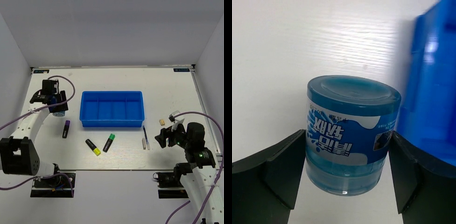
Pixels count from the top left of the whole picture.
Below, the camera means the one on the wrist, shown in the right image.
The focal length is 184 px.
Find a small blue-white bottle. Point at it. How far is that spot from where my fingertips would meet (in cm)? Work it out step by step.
Where the fingertips would meet: pixel (347, 134), depth ≈ 14.9 cm
Small blue-white bottle: pixel (348, 135), depth ≈ 10.6 cm
Forward = object depth − fingertip depth = 10.6 − 14.9 = -4.3 cm
Right of the fingertips ≈ 0.2 cm
Down from the fingertips ≈ -0.4 cm
Total distance = √(forward² + right² + down²) = √((-4.3)² + 0.2² + (-0.4)²) = 4.3 cm
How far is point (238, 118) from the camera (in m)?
0.29
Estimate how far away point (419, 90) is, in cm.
20.8
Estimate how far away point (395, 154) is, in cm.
11.6
